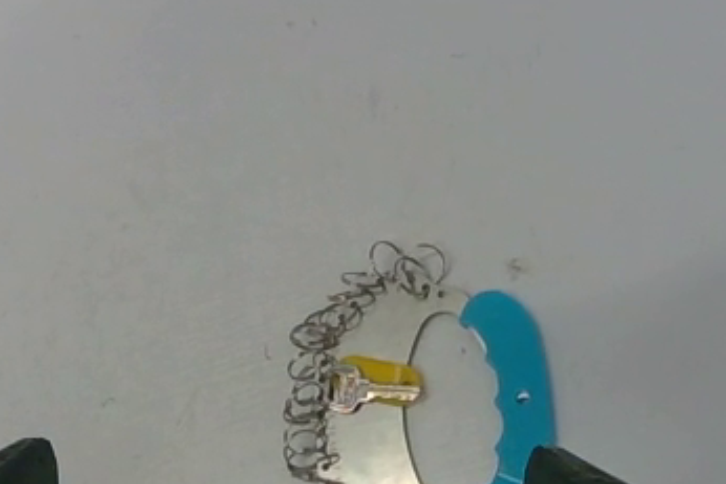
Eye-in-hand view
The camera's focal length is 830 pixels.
the blue segment at (x=494, y=315) from gripper fingertips (cm)	29.2
